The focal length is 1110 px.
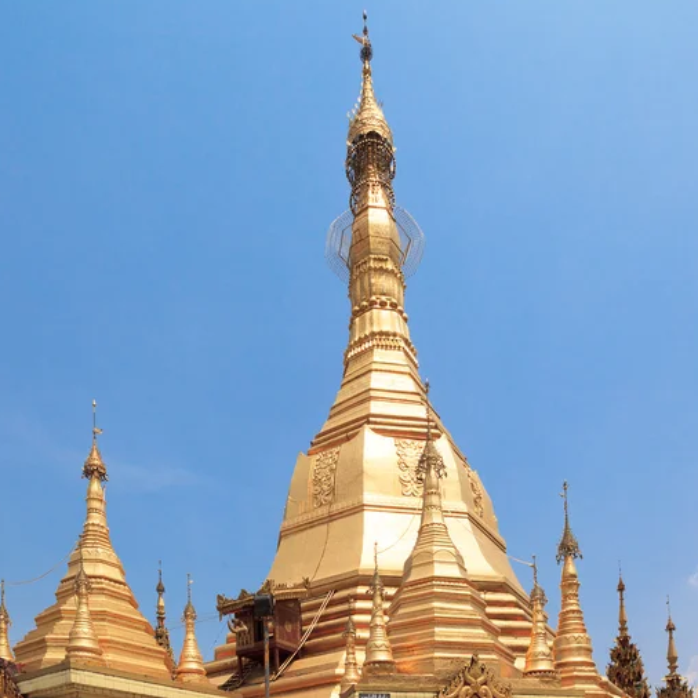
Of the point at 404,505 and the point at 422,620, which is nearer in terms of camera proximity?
the point at 422,620

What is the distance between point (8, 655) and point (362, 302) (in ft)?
63.8

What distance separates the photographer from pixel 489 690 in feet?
60.9

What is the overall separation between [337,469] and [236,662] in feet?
21.7

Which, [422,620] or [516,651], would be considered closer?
[422,620]

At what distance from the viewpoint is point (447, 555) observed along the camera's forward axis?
21.8 metres

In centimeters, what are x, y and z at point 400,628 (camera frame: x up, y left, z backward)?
(-522, -97, -2082)

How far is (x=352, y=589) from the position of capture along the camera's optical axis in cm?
2995

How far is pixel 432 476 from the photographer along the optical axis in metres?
22.9

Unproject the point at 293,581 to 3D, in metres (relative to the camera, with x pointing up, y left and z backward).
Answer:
(-6.74, 1.62, -32.31)

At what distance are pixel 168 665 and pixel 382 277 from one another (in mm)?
19502

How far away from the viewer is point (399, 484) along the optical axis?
109 ft

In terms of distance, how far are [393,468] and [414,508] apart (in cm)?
161

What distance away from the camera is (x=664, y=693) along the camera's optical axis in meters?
42.8

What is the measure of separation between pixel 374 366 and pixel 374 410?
2.26 metres

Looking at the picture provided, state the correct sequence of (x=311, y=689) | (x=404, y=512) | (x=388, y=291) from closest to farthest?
(x=311, y=689) < (x=404, y=512) < (x=388, y=291)

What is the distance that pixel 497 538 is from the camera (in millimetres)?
35357

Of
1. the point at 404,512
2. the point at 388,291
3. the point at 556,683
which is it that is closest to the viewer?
the point at 556,683

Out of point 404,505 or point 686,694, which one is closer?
point 404,505

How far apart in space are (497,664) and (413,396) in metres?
17.4

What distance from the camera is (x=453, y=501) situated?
33.3 meters

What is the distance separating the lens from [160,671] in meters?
22.8

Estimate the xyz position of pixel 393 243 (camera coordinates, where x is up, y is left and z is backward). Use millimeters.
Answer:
(3915, -1665, -41374)
